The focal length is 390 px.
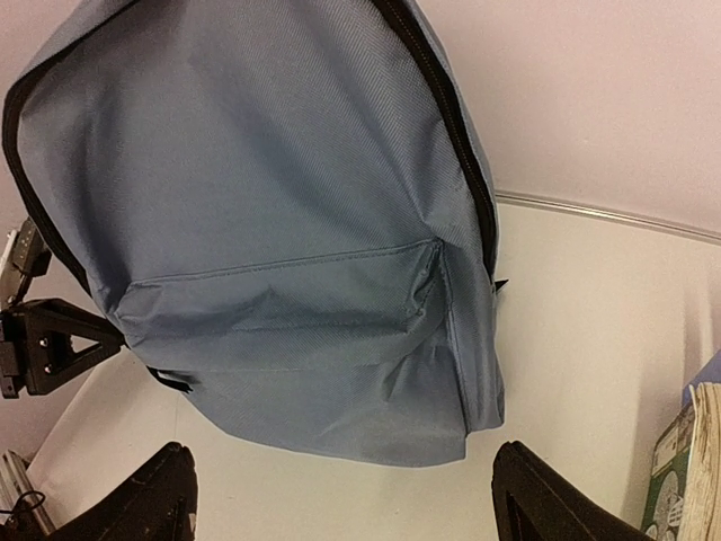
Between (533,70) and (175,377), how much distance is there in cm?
50.0

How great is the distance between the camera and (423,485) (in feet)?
1.013

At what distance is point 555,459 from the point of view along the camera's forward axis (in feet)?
0.940

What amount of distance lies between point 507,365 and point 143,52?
1.296ft

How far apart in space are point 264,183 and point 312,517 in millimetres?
298

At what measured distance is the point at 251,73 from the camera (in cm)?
16.6

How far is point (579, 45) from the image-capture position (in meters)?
0.343

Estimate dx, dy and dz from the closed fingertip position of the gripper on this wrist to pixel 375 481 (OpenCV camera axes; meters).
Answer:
(0.019, 0.143, 0.228)

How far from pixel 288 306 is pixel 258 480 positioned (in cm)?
24.0

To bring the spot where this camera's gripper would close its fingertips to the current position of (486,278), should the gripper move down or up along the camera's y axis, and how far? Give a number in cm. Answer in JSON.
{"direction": "up", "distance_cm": 4.7}

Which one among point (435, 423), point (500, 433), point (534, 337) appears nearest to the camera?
point (435, 423)

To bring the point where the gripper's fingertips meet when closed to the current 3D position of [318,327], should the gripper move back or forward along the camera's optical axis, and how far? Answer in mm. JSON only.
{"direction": "forward", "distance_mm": 110}

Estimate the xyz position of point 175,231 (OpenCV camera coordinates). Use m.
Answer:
(-0.110, -0.025, 0.224)

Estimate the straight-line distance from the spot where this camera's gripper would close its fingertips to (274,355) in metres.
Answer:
0.120

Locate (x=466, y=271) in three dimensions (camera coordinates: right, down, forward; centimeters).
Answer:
(5.7, 0.0, 18.7)

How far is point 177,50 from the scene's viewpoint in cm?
16.3

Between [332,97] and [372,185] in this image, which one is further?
[372,185]

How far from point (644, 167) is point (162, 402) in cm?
70.6

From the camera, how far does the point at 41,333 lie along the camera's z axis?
22.7cm

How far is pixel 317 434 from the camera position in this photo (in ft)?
0.888

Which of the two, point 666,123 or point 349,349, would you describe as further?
point 666,123

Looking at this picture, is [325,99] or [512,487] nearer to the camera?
[512,487]

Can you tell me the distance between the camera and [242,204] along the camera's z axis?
0.208 meters

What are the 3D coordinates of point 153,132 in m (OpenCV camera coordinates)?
(-0.112, -0.078, 0.190)

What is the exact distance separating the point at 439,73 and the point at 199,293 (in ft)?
0.626

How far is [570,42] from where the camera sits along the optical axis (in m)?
0.346

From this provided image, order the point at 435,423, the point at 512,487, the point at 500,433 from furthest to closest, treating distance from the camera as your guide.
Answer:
the point at 500,433 → the point at 435,423 → the point at 512,487
